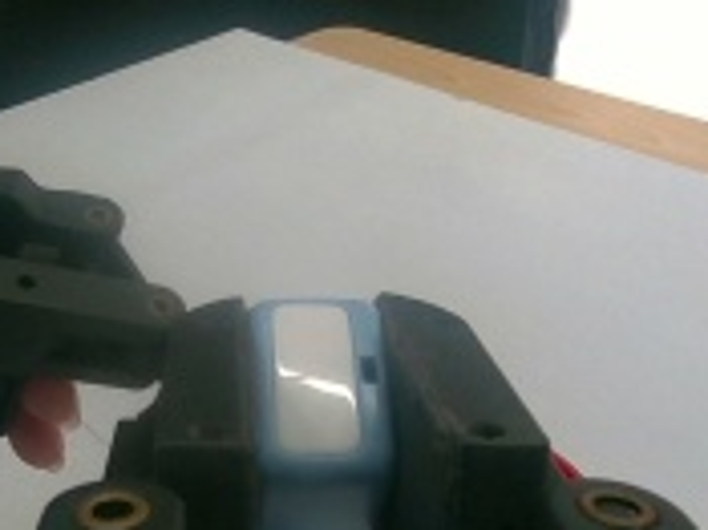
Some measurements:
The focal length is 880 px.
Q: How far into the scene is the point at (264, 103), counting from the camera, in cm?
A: 51.8
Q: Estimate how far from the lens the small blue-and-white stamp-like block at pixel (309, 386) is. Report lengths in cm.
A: 11.0
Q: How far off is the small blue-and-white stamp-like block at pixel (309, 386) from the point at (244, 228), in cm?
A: 29.3
